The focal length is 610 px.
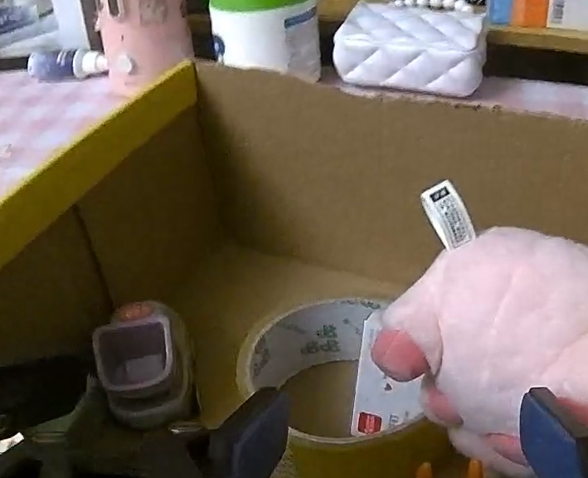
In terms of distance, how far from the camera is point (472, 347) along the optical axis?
178 millimetres

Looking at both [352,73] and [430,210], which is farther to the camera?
[352,73]

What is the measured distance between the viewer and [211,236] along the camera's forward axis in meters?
0.369

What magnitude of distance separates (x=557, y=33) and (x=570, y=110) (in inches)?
3.63

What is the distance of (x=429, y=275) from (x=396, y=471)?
8.2 centimetres

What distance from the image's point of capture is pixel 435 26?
0.493m

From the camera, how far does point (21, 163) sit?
504mm

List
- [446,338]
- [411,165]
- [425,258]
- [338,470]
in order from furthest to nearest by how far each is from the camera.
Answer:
[425,258]
[411,165]
[338,470]
[446,338]

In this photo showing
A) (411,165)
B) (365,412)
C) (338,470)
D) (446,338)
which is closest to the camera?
(446,338)

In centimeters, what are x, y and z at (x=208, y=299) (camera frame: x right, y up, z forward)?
(-4.8, -3.3, 34.5)

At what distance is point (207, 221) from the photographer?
1.183 ft

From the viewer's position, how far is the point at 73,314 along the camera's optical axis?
27.5 centimetres

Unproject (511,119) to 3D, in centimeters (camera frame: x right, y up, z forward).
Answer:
(9.0, 5.1, 24.6)

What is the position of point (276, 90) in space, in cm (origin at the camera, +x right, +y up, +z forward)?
(-1.0, 7.1, 29.5)

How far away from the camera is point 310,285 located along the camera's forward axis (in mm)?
343

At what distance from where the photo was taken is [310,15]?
0.498 metres

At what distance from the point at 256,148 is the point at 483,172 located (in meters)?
0.119

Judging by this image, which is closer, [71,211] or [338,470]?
[338,470]

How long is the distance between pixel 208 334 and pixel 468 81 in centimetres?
30.2

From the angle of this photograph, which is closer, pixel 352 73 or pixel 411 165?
pixel 411 165

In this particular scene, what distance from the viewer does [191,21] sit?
1.963 feet

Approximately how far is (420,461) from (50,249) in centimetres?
17.5

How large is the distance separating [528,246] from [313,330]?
0.120 metres
